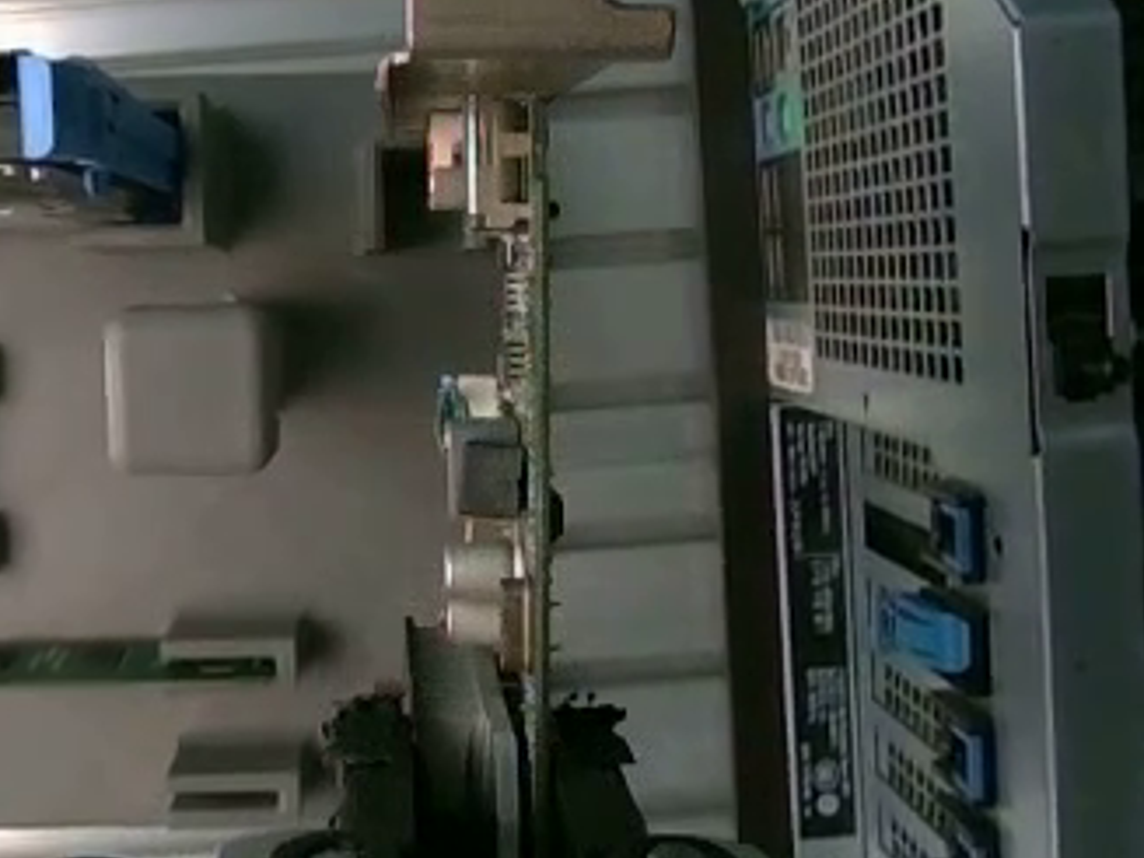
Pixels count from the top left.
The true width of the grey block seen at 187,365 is 2.9 cm.
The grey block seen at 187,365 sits 23.9 cm from the camera.
